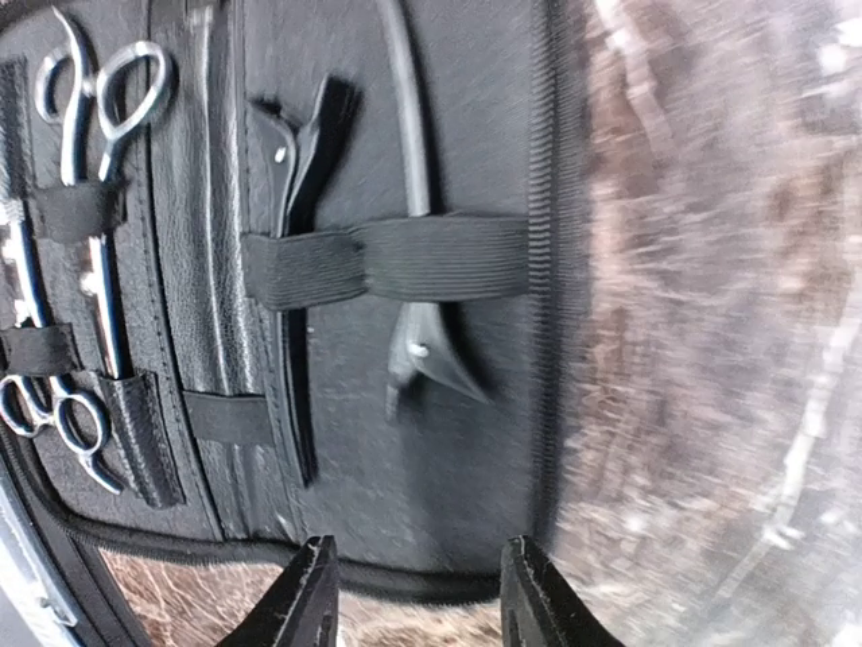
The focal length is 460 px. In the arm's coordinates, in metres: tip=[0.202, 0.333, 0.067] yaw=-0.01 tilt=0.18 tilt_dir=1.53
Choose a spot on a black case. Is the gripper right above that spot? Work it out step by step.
Black case: pixel (423, 491)
Where the gripper would land: (420, 449)
Gap right in the picture ≈ 0.001 m
Gap up in the picture ≈ -0.016 m
Picture right, in the arm's axes = (cos(yaw), sin(yaw)) = (cos(-0.01), sin(-0.01)) = (1.000, -0.010)
Picture up, in the arm's axes = (-sin(yaw), cos(yaw)) = (0.010, 1.000)
Move = gap right · picture right + gap up · picture up = 0.001 · (1.000, -0.010) + (-0.016) · (0.010, 1.000) = (0.001, -0.016) m
Goal = tip + move = (0.202, 0.333) + (0.001, -0.016) = (0.203, 0.317) m
Length of the move = √(0.001² + (-0.016)²) = 0.016 m
Lined up (within 0.02 m)? 0.016 < 0.02, so yes
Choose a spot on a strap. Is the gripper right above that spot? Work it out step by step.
Strap: pixel (453, 256)
Where the gripper would land: (420, 449)
Gap right in the picture ≈ 0.009 m
Gap up in the picture ≈ 0.061 m
Picture right, in the arm's axes = (cos(yaw), sin(yaw)) = (cos(-0.01), sin(-0.01)) = (1.000, -0.010)
Picture up, in the arm's axes = (-sin(yaw), cos(yaw)) = (0.010, 1.000)
Move = gap right · picture right + gap up · picture up = 0.009 · (1.000, -0.010) + 0.061 · (0.010, 1.000) = (0.010, 0.061) m
Goal = tip + move = (0.202, 0.333) + (0.010, 0.061) = (0.212, 0.394) m
Length of the move = √(0.010² + 0.061²) = 0.062 m
Lined up (within 0.02 m)? 0.062 ≥ 0.02, so no
